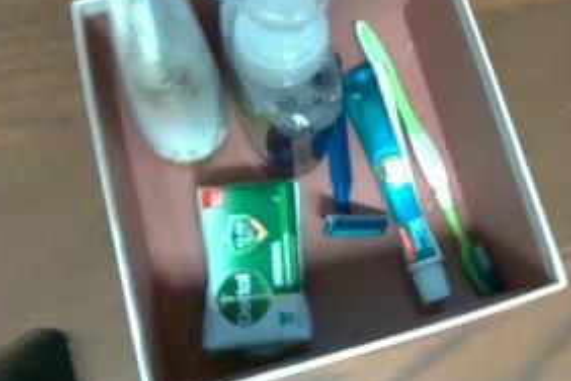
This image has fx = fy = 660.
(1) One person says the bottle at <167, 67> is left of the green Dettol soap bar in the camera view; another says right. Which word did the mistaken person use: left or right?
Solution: Right
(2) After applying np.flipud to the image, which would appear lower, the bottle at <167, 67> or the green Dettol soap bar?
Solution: The bottle
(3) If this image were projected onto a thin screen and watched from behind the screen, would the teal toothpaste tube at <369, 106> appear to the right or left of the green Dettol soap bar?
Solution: Left
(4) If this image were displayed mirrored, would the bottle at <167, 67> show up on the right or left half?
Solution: Right
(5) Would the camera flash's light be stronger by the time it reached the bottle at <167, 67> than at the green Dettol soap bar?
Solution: Yes
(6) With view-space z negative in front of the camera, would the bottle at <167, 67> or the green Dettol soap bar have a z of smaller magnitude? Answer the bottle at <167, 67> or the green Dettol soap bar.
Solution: The bottle
